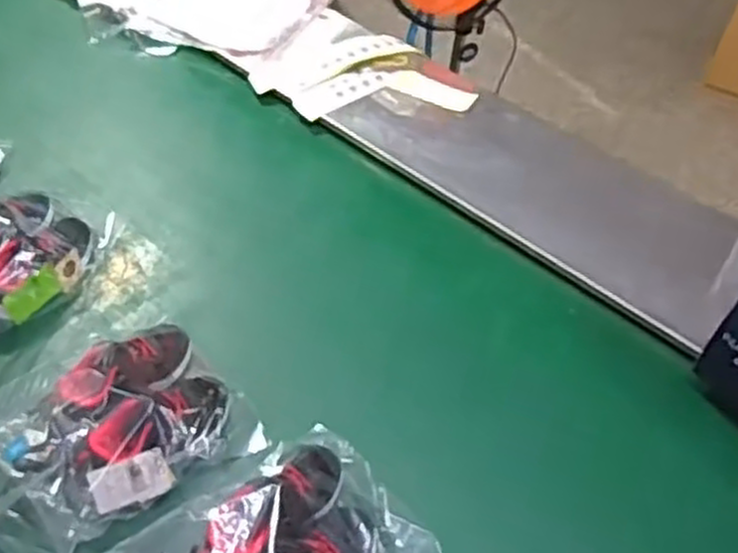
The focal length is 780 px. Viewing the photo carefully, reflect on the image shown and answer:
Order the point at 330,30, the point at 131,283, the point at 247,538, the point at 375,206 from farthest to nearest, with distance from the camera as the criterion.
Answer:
the point at 330,30
the point at 375,206
the point at 131,283
the point at 247,538

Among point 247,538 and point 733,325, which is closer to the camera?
point 247,538

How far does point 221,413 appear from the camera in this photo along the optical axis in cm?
83.0

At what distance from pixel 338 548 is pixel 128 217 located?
534mm

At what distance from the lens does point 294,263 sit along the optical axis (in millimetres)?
1064

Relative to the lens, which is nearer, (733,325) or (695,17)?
(733,325)

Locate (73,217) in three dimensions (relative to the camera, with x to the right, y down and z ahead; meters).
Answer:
(-0.384, -0.077, 0.974)

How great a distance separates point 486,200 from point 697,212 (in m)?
0.275

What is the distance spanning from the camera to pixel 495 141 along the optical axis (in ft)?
3.972

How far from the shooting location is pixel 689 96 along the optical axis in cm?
244.4

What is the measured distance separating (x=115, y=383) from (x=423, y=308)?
41.6cm

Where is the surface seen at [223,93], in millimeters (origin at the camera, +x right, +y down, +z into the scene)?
(-236, -297, 1248)

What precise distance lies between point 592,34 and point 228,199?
190.9 centimetres

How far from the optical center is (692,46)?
8.233 ft

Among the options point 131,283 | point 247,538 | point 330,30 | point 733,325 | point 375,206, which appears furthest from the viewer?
point 330,30

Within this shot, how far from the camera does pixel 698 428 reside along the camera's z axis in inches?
36.55

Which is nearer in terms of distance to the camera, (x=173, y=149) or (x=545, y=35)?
(x=173, y=149)

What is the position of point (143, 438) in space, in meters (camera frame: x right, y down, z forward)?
(-0.228, 0.165, 0.766)

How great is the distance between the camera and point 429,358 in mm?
1005

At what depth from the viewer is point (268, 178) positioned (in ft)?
3.763

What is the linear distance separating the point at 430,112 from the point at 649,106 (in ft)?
4.742

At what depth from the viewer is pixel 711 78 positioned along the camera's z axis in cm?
241.7

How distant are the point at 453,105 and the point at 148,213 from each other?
0.498 m
